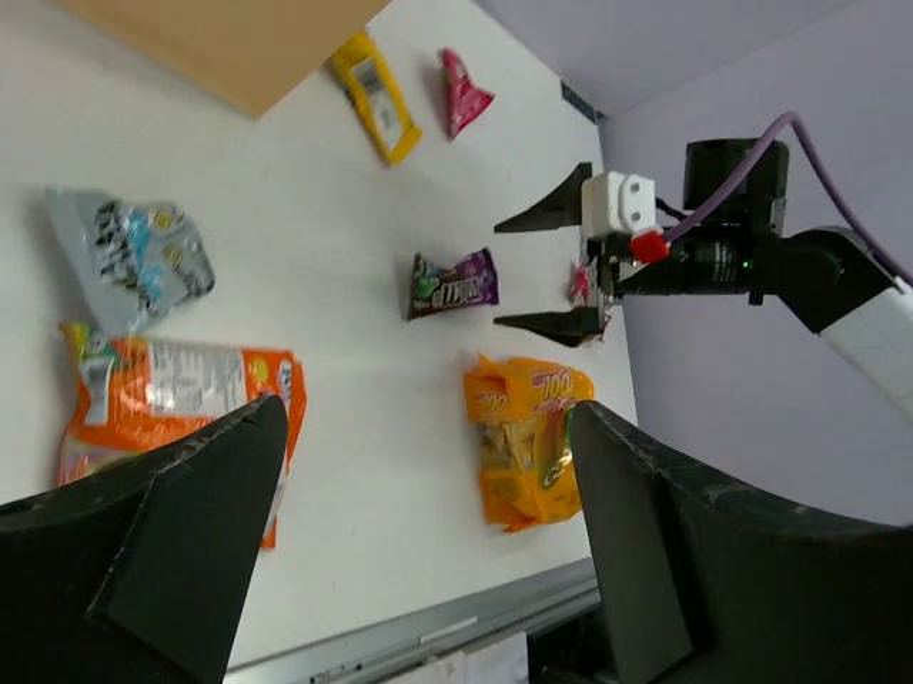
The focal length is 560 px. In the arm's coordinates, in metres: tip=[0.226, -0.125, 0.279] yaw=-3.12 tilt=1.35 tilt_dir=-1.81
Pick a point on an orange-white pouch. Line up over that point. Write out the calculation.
Orange-white pouch: pixel (147, 391)
Spot straight below the gripper: (94, 482)
Error right in the image ≈ 0.005 m
Error up in the image ≈ 0.047 m
Image right, in the arm's axes = (cos(yaw), sin(yaw)) = (cos(-3.12), sin(-3.12)) = (-1.000, -0.022)
Image up, in the arm's axes = (-sin(yaw), cos(yaw)) = (0.022, -1.000)
Move = error right * image right + error up * image up = 0.005 * (-1.000, -0.022) + 0.047 * (0.022, -1.000) = (-0.004, -0.047) m
Target = tip + move = (0.226, -0.125) + (-0.004, -0.047) = (0.222, -0.172) m
Length of the move = sqrt((-0.004)^2 + (-0.047)^2) = 0.047 m
Lined up before the move (within 0.02 m)? 0.047 >= 0.02, so no
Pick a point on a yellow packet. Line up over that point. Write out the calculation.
Yellow packet: pixel (360, 67)
Spot straight below the gripper: (94, 482)
Error right in the image ≈ 0.124 m
Error up in the image ≈ 0.367 m
Image right, in the arm's axes = (cos(yaw), sin(yaw)) = (cos(-3.12), sin(-3.12)) = (-1.000, -0.022)
Image up, in the arm's axes = (-sin(yaw), cos(yaw)) = (0.022, -1.000)
Move = error right * image right + error up * image up = 0.124 * (-1.000, -0.022) + 0.367 * (0.022, -1.000) = (-0.116, -0.370) m
Target = tip + move = (0.226, -0.125) + (-0.116, -0.370) = (0.110, -0.495) m
Length of the move = sqrt((-0.116)^2 + (-0.370)^2) = 0.388 m
Lined up before the move (within 0.02 m)? 0.388 >= 0.02, so no
